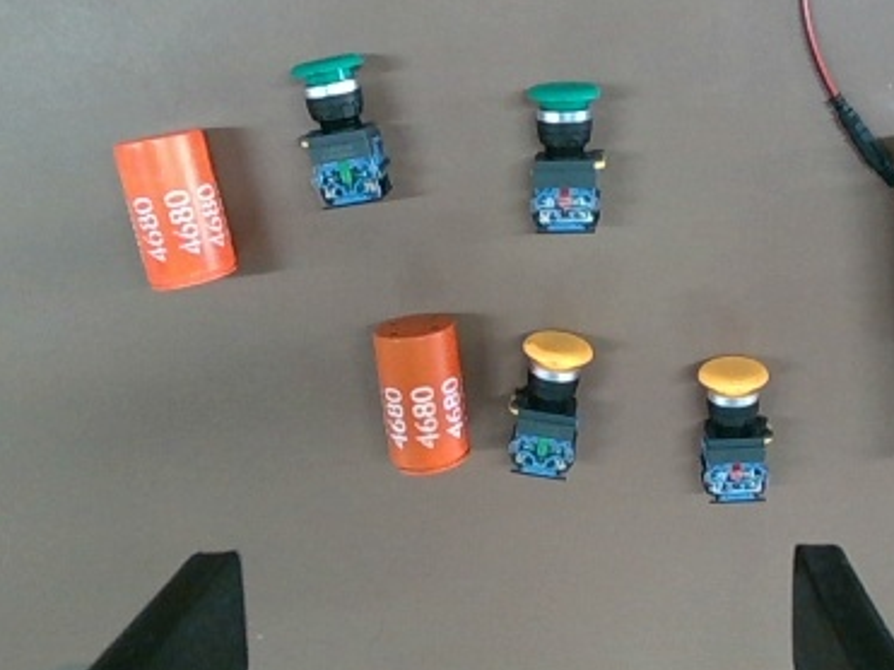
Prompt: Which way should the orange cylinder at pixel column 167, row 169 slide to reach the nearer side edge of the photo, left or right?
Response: left

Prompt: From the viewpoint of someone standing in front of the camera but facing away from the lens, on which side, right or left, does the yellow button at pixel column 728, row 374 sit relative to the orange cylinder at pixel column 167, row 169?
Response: right

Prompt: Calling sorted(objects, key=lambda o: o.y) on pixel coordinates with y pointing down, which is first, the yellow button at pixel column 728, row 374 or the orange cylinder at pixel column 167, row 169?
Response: the orange cylinder

